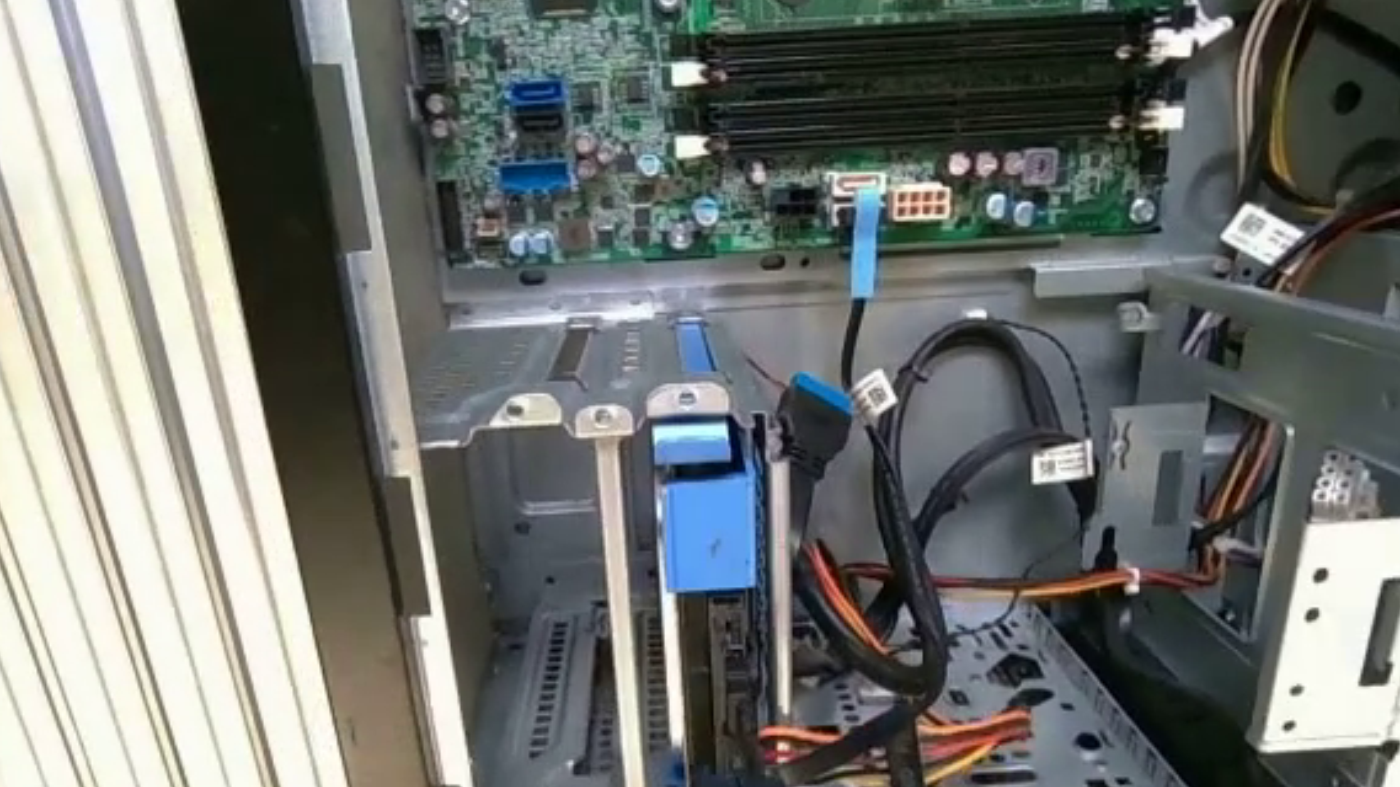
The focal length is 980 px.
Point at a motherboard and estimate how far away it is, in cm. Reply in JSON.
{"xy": [631, 99], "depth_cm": 31.5}
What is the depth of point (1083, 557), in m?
0.336
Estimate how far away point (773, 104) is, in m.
0.313
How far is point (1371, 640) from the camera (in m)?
0.231
